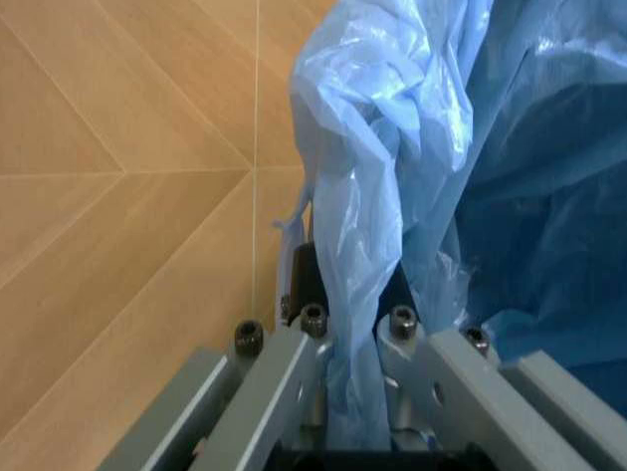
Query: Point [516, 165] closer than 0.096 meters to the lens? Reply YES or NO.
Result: NO
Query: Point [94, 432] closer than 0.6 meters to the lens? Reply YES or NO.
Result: YES
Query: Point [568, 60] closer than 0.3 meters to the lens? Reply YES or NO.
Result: YES
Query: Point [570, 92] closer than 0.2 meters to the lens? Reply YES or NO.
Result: YES
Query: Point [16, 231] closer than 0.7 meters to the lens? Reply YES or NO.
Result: YES
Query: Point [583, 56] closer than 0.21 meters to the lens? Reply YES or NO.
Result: YES
